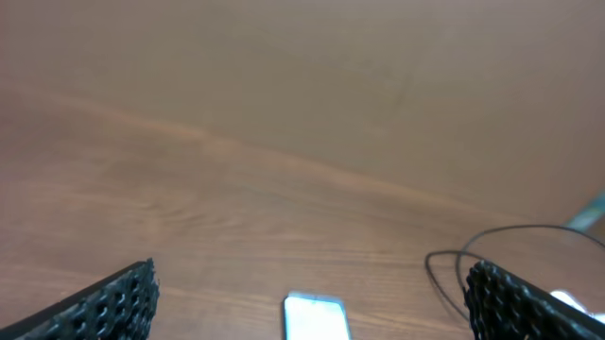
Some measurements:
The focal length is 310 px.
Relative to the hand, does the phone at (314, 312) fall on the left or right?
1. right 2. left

1

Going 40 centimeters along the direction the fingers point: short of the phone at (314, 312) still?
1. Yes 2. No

2

